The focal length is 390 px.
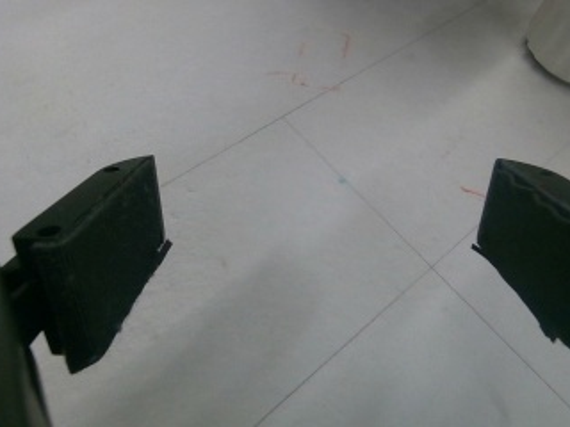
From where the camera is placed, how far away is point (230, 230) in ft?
0.492

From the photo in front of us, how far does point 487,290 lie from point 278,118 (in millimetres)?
113

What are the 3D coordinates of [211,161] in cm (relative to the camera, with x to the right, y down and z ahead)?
(-3.1, -2.2, 16.5)

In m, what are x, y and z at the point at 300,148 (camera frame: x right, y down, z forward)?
(0.007, -0.029, 0.171)

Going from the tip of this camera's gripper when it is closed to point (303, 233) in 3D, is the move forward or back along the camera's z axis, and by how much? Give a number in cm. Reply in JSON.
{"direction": "forward", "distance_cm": 4.3}

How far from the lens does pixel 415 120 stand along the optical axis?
181mm

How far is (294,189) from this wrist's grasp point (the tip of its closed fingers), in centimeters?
5.3

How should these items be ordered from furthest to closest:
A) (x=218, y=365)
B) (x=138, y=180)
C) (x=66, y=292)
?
(x=218, y=365)
(x=138, y=180)
(x=66, y=292)

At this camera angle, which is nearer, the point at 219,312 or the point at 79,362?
the point at 79,362

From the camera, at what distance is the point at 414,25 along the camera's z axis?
0.213 metres

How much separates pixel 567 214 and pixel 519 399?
85mm

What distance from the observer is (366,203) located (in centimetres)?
15.8

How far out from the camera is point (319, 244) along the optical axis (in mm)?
149

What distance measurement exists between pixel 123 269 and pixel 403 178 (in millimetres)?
122

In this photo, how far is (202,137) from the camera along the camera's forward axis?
6.73 inches

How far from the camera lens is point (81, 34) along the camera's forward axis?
0.654 ft

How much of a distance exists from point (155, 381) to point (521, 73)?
8.74 inches

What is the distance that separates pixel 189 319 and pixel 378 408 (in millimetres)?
68

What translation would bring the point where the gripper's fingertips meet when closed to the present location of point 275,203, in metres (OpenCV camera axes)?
(-0.012, 0.001, 0.049)

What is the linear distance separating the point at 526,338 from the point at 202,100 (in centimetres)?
16.5

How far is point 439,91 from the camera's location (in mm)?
190

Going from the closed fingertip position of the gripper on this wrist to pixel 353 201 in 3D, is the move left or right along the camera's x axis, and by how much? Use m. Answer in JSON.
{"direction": "right", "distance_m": 0.020}

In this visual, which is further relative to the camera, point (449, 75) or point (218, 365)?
point (449, 75)

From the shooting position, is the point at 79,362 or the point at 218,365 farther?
the point at 218,365

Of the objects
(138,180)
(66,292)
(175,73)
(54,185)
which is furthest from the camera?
(175,73)

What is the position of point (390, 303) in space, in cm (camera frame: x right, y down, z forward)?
(3.8, 3.2, 13.8)

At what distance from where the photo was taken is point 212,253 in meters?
0.145
